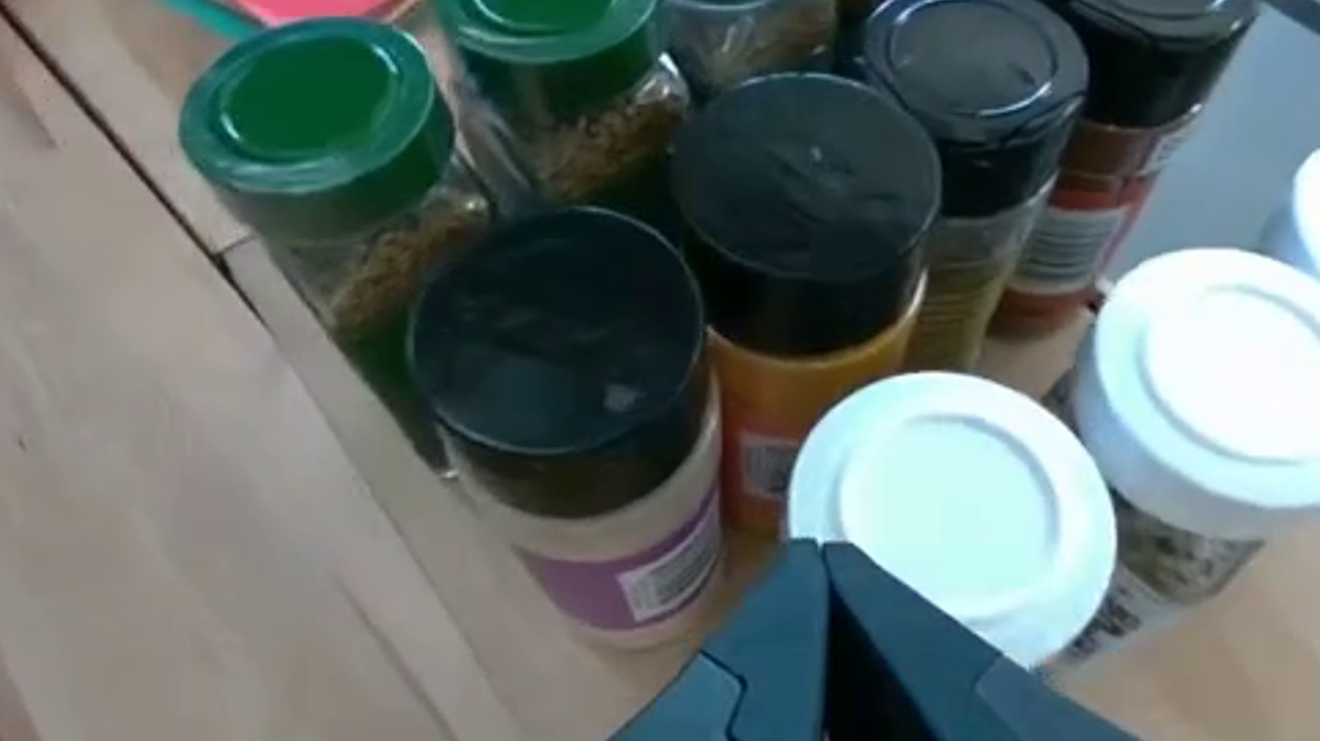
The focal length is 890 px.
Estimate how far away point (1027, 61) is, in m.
0.162
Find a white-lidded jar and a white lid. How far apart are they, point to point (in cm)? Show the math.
White-lidded jar: pixel (1230, 404), depth ≈ 12.7 cm
White lid: pixel (945, 478), depth ≈ 12.5 cm
Offset in the image plane ≈ 4.3 cm
Depth offset = 12.7 - 12.5 = 0.2 cm
Total distance = √(offset in the image plane² + depth offset²) = √(4.3² + 0.2²) = 4.3 cm
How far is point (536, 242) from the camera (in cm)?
13.5
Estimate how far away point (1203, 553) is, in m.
0.137
